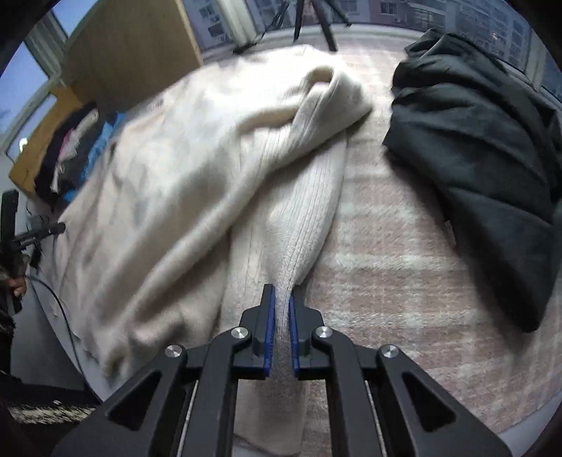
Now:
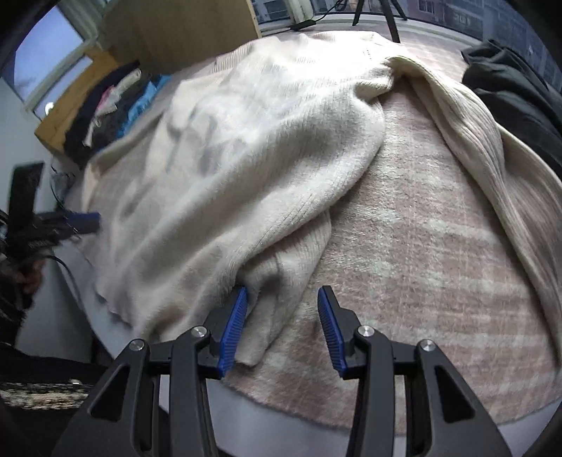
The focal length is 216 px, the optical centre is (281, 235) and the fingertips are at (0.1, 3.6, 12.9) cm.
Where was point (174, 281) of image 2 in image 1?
[120, 324]
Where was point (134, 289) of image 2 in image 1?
[95, 331]
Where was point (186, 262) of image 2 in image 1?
[126, 307]
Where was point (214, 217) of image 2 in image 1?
[142, 267]
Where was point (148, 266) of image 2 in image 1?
[102, 311]
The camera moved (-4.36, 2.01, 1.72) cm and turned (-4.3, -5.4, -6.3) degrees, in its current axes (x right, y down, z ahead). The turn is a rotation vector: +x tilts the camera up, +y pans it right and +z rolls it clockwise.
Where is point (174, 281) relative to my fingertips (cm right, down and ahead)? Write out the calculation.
Match in image 1: (120, 324)
Lens distortion: too large to triangulate
Estimated depth ≈ 14.4 cm
Right of the camera ≈ -8.0 cm
Down from the camera ≈ 3.4 cm
From the fingertips = (right, down, depth) − fingertips = (-8.0, 3.4, 14.4) − (0.1, 3.6, 12.9) = (-8.1, -0.2, 1.5) cm
Between the fingers? no
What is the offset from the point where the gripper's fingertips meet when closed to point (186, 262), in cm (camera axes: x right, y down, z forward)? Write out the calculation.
Match in image 1: (126, 307)
Lens distortion: too large to triangulate
Estimated depth ≈ 14.6 cm
Right of the camera ≈ -6.9 cm
Down from the camera ≈ 1.9 cm
From the fingertips = (right, down, depth) − fingertips = (-6.9, 1.9, 14.6) − (0.1, 3.6, 12.9) = (-7.0, -1.7, 1.7) cm
Between the fingers? no
